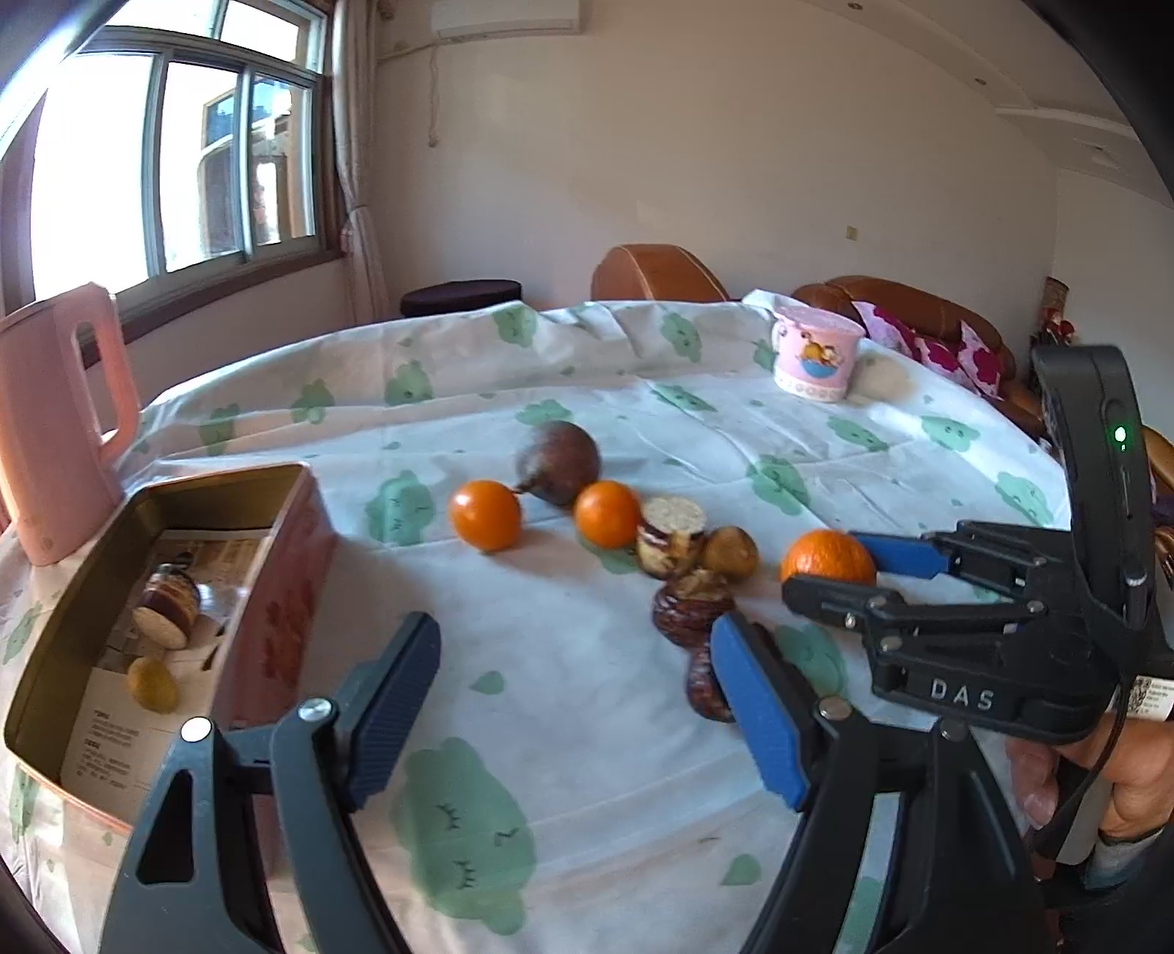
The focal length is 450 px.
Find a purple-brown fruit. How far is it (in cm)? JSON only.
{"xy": [558, 463], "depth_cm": 23.4}
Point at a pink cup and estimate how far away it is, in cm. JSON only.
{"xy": [815, 353], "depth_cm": 38.2}
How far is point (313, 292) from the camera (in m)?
1.629
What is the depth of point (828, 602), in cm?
14.4
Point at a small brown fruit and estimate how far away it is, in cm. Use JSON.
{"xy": [731, 555], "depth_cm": 19.7}
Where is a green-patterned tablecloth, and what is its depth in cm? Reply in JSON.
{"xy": [514, 734], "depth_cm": 14.4}
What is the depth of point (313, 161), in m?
1.398
